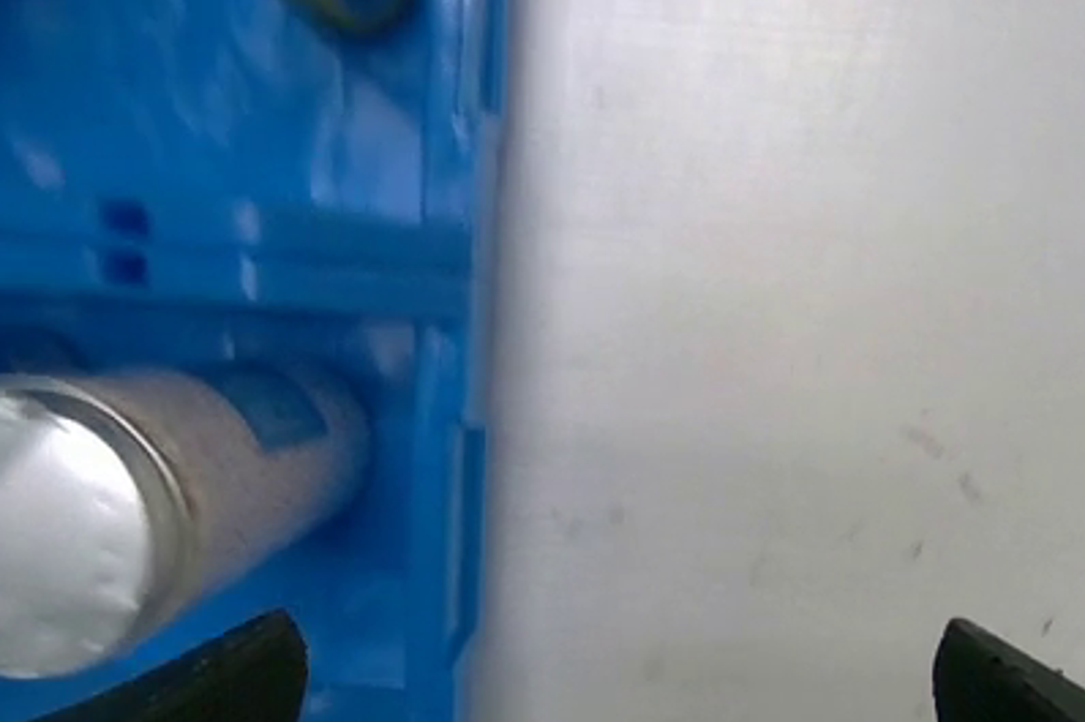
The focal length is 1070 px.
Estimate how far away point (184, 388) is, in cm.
24.8
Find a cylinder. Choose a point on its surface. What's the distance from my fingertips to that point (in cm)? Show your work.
Where the fingertips would meet: at (615, 642), depth ≈ 14.9 cm
Cylinder: at (50, 519), depth ≈ 20.3 cm
Ahead = object depth - fingertip depth = 20.3 - 14.9 = 5.4 cm
Right of the fingertips ≈ -11.0 cm
Down from the fingertips ≈ -1.7 cm
Total distance = √(ahead² + right² + down²) = √(5.4² + (-11.0)² + (-1.7)²) = 12.4 cm
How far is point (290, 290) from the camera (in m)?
0.242
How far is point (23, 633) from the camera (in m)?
0.207
